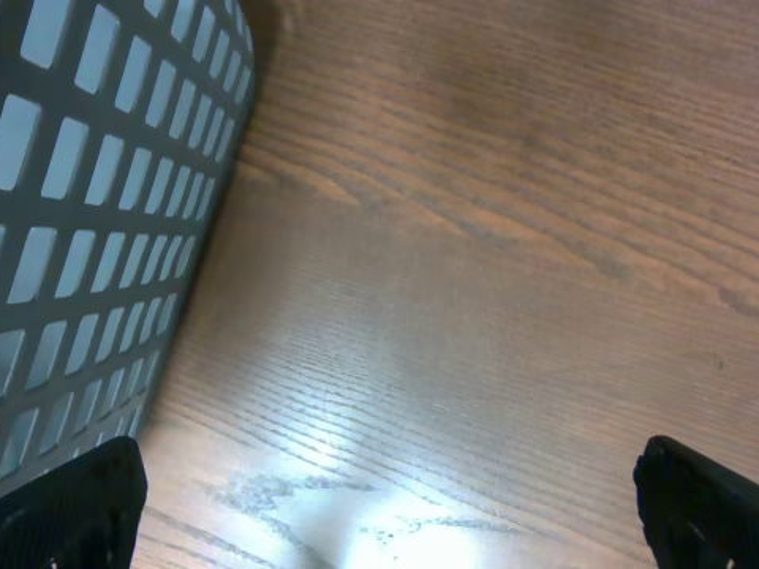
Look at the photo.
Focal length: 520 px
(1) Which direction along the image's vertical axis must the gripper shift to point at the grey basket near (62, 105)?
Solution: Up
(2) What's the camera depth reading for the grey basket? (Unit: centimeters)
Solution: 15.9 cm
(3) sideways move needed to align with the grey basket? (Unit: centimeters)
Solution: Left: 10.0 cm
